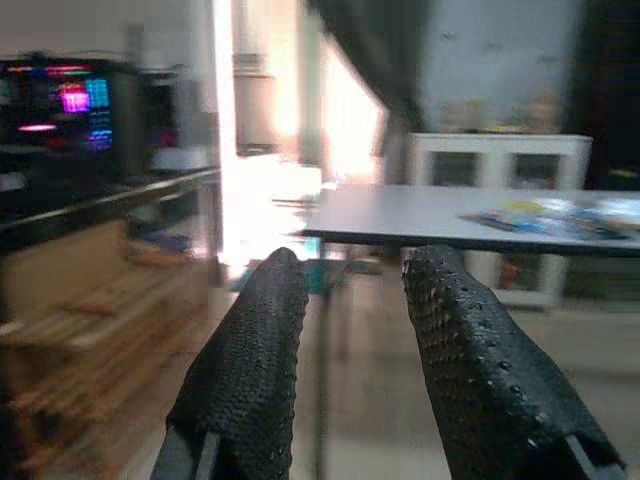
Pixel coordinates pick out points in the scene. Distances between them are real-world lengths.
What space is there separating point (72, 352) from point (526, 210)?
102.3 centimetres

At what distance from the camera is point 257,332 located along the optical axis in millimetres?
66

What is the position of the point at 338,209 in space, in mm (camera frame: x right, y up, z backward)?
(40, 75, -1009)

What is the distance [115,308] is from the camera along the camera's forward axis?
105.4 cm

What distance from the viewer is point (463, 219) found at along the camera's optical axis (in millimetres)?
916

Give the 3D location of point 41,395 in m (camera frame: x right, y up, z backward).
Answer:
(-0.656, -0.364, -0.947)

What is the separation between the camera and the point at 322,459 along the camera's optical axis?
100.5 centimetres

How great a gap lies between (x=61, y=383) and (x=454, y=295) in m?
1.141

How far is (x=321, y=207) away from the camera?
3.348 feet

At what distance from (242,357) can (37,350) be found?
108.0 cm

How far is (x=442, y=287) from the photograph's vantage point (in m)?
0.096

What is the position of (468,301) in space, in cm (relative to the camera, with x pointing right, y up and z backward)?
(2.8, -1.2, -7.7)

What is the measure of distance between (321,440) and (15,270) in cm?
82.8

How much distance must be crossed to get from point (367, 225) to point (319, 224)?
104 millimetres

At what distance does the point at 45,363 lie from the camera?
0.921 metres

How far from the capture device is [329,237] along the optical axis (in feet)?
2.726

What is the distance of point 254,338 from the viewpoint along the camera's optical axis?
65 mm
